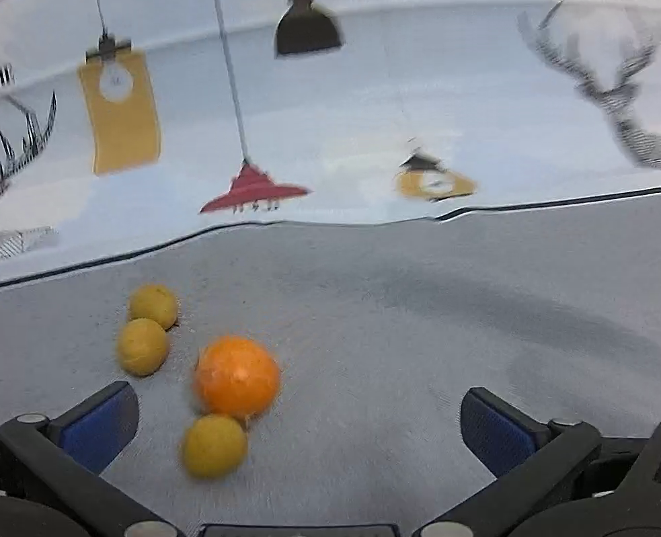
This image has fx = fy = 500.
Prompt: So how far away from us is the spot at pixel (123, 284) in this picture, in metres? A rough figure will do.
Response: Roughly 0.28 m.

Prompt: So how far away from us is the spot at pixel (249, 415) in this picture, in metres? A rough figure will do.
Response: Roughly 0.20 m.

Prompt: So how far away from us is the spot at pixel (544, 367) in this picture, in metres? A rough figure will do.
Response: Roughly 0.22 m.

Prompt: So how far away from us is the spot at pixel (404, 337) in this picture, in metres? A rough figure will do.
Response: Roughly 0.24 m.

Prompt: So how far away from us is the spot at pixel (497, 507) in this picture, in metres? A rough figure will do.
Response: Roughly 0.06 m.

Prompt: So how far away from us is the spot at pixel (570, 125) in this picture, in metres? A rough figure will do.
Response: Roughly 0.41 m.

